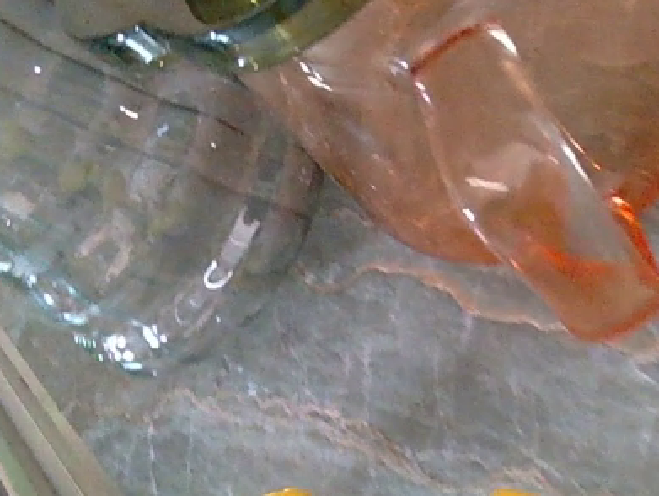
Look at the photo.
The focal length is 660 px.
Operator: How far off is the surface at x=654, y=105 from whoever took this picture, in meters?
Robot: 0.134 meters
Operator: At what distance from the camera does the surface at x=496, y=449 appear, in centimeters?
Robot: 14.0 centimeters
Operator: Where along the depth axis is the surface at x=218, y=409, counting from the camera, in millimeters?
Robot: 204 millimeters
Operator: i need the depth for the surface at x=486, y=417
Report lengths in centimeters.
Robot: 14.4 centimeters
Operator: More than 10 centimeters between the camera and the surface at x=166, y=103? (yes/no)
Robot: yes
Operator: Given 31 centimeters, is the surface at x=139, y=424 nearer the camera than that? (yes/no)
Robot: yes
